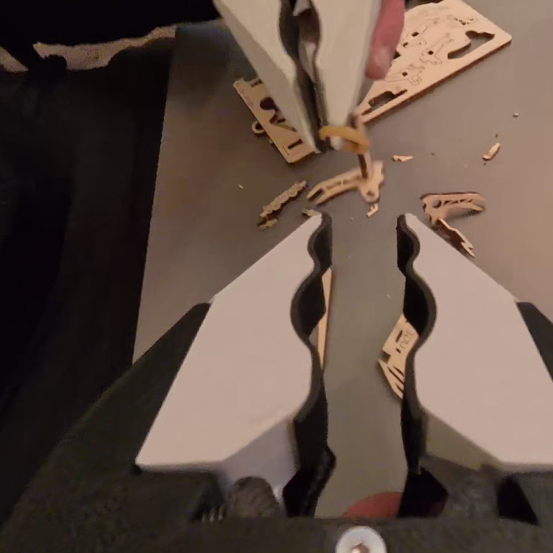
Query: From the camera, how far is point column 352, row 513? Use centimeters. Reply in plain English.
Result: From where the picture was taken, point column 352, row 513 is about 16.8 cm away.
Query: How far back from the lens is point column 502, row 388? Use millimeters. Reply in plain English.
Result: The camera sees point column 502, row 388 at a depth of 68 mm.
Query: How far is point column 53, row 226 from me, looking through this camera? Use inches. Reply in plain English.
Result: The distance from the camera to point column 53, row 226 is 12.2 in.
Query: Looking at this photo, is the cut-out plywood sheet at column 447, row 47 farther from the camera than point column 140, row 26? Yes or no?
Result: No.
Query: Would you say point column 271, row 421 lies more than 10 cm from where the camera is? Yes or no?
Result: No.
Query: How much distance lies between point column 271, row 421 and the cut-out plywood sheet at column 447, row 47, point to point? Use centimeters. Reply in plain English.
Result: The vector from point column 271, row 421 to the cut-out plywood sheet at column 447, row 47 has a length of 27.7 cm.
